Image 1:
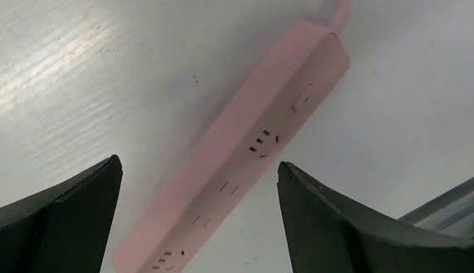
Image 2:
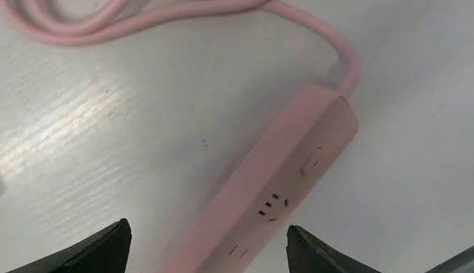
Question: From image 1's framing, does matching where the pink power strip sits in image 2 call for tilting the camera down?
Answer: No

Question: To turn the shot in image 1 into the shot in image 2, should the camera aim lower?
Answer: No

